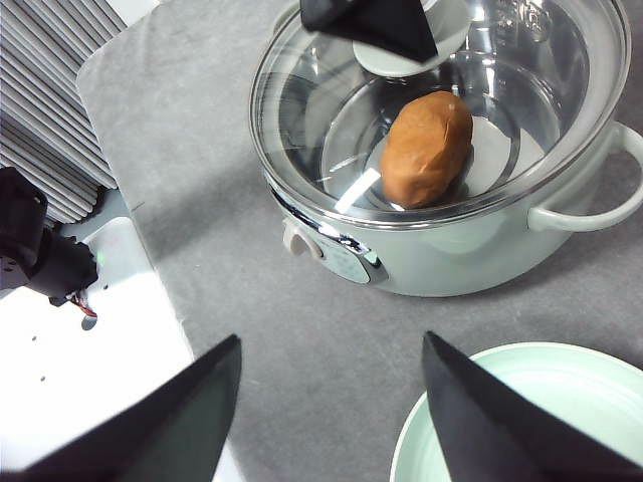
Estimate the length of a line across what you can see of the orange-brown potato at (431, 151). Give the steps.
True span ~ 6.2 cm
Edges: (388, 133), (463, 165)
Apparent span = sqrt((463 - 388)**2 + (165 - 133)**2) = 82 px
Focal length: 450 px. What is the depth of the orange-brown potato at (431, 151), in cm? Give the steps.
Distance = focal length * true span / apparent span = 450 * 6.2 / 82 = 34.0 cm
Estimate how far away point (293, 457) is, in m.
0.35
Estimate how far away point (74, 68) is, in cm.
134.5
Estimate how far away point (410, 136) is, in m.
0.32
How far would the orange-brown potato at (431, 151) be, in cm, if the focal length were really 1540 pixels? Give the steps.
Distance = focal length * true span / apparent span = 1540 * 6.2 / 82 = 116.4 cm
